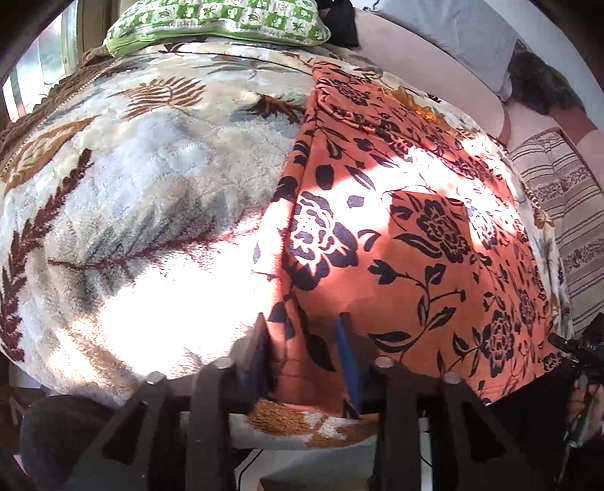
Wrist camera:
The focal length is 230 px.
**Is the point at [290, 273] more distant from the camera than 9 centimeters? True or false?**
True.

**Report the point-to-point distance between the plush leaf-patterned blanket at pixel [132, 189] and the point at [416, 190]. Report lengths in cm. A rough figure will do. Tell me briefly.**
Looks like 25 centimeters.

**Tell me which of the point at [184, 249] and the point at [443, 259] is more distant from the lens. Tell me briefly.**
The more distant is the point at [443, 259].

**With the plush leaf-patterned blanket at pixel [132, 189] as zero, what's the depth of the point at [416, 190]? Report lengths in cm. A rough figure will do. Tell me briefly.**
By about 8 centimeters.

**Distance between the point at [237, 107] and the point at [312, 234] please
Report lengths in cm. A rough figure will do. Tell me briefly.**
18 centimeters or so.

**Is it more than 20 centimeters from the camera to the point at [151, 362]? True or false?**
False.

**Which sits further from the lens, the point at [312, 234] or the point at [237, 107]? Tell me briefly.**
The point at [237, 107] is farther.

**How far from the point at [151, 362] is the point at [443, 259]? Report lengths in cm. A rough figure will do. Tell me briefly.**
The distance is about 23 centimeters.

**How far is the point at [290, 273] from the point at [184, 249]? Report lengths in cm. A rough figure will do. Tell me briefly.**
Looks like 6 centimeters.

